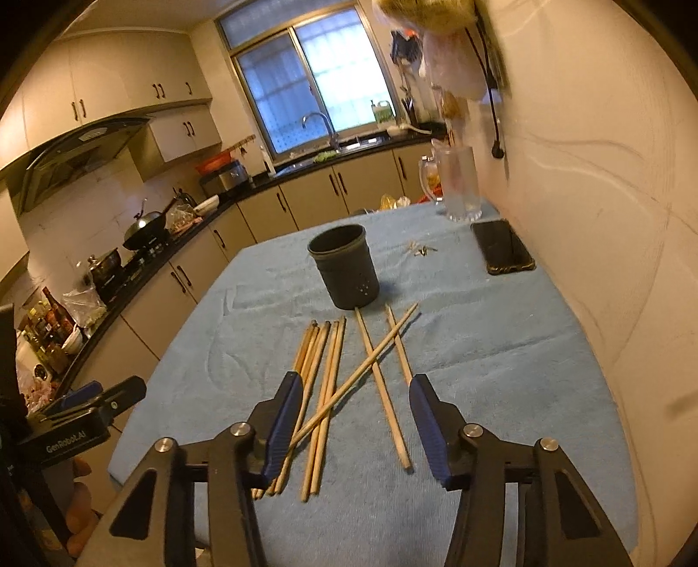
### Is the dark cup located at (x=347, y=273) thinner than 0.17m across? Answer in JSON.
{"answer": true}

### Starting at the dark cup located at (x=347, y=273) in the picture, would you move down or up to reach the chopsticks located at (x=332, y=393)? Answer in JSON.
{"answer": "down"}

